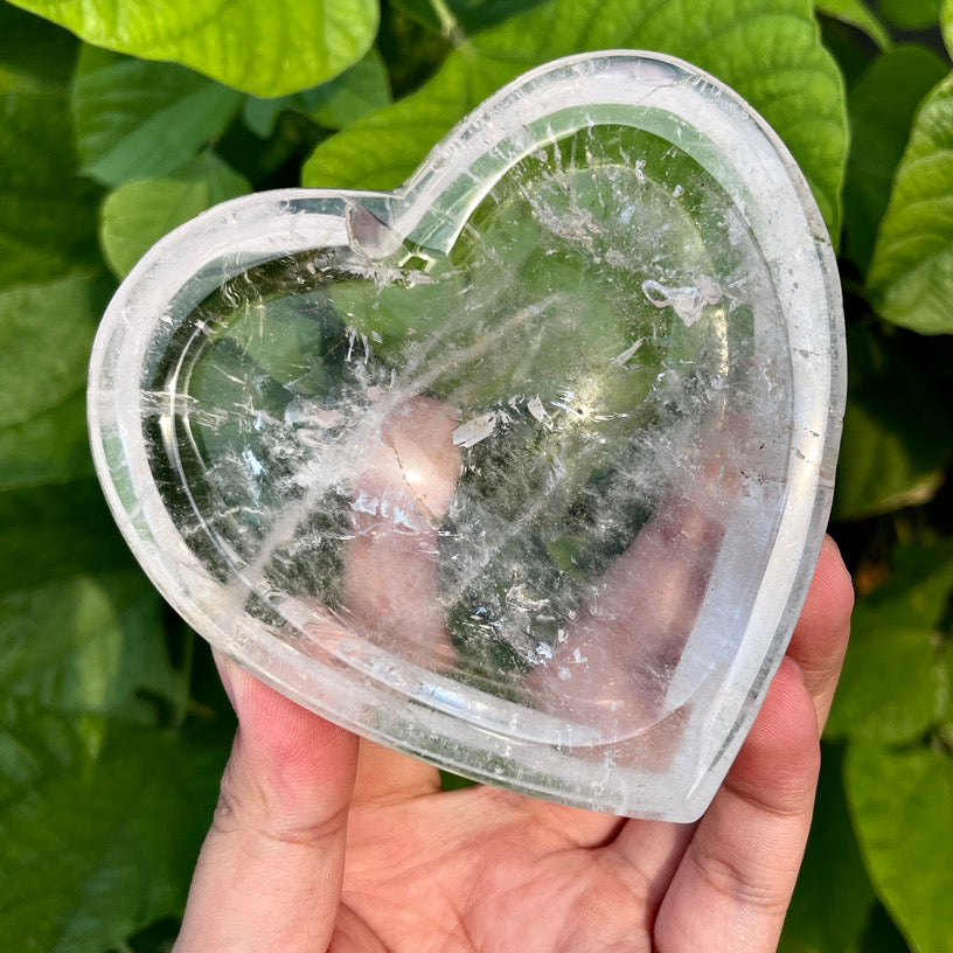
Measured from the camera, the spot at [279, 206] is 22.3 centimetres away.
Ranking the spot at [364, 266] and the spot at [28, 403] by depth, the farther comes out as the spot at [28, 403].
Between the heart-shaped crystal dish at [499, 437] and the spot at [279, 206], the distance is 5.2 centimetres.
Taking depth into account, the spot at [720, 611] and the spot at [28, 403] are 15.4 centimetres apart.
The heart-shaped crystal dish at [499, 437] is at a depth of 22.9 centimetres.
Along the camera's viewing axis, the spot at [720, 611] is 22.3 centimetres out.
